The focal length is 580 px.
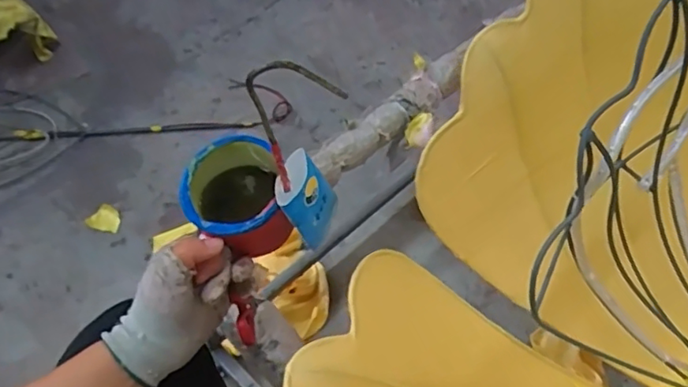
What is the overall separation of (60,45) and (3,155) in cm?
26.8

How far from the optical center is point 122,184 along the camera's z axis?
3.585 ft

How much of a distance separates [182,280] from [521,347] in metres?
0.33

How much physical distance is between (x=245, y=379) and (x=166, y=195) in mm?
428

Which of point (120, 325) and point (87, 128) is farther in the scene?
point (87, 128)

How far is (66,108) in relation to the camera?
118.5 cm

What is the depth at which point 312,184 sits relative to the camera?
1.496 feet

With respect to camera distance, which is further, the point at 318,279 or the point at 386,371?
the point at 318,279

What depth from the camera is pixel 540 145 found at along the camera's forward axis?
1.809ft

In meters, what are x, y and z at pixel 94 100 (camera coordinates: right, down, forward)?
(-0.520, -0.193, 1.197)

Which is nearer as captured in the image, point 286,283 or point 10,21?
point 286,283

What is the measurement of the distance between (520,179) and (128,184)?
792mm

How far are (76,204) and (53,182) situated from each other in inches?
2.81

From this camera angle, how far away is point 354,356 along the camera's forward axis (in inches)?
16.65

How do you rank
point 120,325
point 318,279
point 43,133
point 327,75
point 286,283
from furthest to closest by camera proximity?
1. point 327,75
2. point 43,133
3. point 318,279
4. point 286,283
5. point 120,325

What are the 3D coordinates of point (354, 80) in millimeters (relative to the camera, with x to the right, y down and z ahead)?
(24, -255, 1320)

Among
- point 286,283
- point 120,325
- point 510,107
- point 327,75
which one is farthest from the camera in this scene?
point 327,75

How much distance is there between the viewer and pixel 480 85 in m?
0.51

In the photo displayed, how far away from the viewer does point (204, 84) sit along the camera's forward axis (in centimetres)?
122.6

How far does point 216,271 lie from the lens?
45.9 cm

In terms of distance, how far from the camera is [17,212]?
41.14 inches

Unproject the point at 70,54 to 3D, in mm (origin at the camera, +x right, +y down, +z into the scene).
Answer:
(-578, -293, 1213)

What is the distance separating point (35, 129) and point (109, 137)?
142 mm
